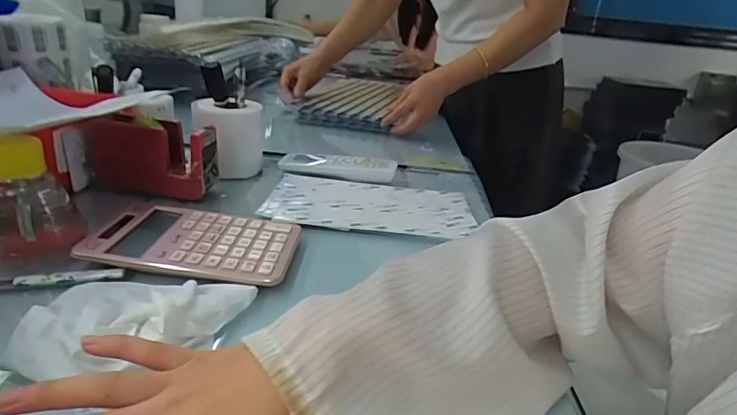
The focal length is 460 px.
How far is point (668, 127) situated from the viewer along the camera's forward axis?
7.059 ft

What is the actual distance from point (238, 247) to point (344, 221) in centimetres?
12.7

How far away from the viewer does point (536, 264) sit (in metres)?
0.307

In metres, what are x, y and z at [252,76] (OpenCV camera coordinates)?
(-0.314, -0.353, 1.250)

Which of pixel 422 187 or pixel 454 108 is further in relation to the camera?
pixel 454 108

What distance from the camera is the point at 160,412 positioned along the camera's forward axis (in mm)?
232

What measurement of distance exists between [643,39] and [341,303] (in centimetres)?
264.6

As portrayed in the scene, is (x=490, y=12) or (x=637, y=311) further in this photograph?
(x=490, y=12)

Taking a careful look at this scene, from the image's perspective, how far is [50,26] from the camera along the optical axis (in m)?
0.623

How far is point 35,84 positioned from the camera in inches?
24.07

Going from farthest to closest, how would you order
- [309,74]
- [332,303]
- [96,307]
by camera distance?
[309,74], [96,307], [332,303]

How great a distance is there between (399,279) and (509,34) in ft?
2.140

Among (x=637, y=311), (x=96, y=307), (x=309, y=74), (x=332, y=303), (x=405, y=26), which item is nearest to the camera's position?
(x=332, y=303)

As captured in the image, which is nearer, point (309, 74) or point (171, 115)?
point (171, 115)

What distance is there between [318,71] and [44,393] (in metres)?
0.869

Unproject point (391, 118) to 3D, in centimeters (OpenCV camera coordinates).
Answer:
(4.2, -16.6, 85.9)

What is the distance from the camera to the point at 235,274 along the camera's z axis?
1.273 ft

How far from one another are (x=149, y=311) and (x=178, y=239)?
4.41 inches

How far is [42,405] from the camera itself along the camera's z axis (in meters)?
0.231

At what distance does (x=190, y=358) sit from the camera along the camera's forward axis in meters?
0.264

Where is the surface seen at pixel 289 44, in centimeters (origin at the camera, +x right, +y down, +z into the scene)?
(-26.0, -53.9, 153.2)

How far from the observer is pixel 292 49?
160.7 centimetres

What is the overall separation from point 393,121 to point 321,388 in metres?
0.682
